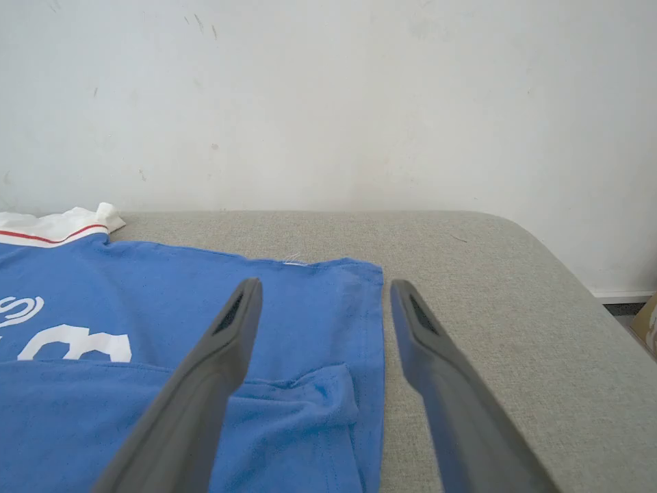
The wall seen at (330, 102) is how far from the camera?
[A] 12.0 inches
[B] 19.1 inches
[B] 19.1 inches
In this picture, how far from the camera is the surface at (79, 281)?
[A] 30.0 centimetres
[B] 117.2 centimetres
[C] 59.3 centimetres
[A] 30.0 centimetres
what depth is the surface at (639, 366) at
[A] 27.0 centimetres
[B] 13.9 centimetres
[A] 27.0 centimetres
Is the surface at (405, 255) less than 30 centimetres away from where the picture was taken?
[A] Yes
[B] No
[B] No
